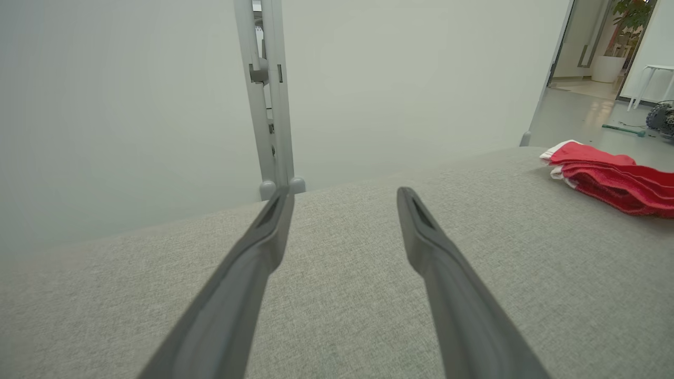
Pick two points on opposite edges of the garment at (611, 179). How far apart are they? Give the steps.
True span ≈ 6.1 cm
Edges: (603, 202), (620, 155)
Apparent span = √((620 - 603)² + (202 - 155)²) = 50 px
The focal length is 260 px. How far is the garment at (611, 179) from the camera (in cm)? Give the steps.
Depth = focal length · true span / apparent span = 260 · 6.1 / 50 = 31.7 cm
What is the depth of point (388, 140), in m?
0.700
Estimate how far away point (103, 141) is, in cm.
45.8
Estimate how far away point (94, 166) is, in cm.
46.8
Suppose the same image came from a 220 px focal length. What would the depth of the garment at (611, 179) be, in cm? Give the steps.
Depth = focal length · true span / apparent span = 220 · 6.1 / 50 = 26.8 cm
